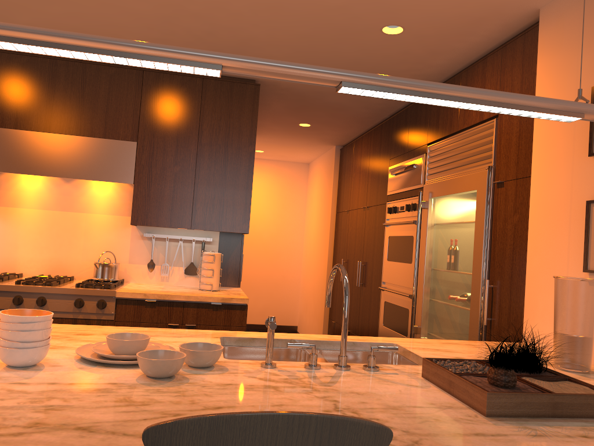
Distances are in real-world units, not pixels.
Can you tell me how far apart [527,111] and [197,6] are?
1911 mm

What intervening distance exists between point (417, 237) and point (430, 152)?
649 mm

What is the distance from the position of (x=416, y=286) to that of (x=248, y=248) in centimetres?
427

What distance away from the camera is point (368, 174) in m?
5.25

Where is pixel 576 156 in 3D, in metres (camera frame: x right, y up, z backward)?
(1.23, 0.29, -2.27)

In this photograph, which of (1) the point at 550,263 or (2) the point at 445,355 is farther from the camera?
(1) the point at 550,263

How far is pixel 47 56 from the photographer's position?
3794 mm

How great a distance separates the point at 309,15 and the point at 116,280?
2377mm

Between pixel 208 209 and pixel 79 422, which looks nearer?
pixel 79 422

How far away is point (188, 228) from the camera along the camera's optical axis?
3905mm

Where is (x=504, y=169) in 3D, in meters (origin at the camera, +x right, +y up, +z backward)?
(1.16, 0.30, -2.87)

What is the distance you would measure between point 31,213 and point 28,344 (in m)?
2.92

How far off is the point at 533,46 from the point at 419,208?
1410 mm

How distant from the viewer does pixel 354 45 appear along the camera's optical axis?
3246 mm

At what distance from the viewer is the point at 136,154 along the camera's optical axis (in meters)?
3.85

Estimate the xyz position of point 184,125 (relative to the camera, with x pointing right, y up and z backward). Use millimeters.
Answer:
(-856, 746, -3925)

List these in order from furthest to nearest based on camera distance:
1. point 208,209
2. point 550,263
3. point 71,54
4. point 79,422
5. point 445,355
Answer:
1. point 208,209
2. point 550,263
3. point 445,355
4. point 71,54
5. point 79,422

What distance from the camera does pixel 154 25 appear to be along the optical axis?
3.17m

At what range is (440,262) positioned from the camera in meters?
3.54

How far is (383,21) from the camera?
2881mm

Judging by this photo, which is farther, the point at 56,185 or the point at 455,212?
the point at 56,185

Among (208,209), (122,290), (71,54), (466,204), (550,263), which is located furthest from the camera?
(208,209)

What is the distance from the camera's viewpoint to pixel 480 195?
10.0ft
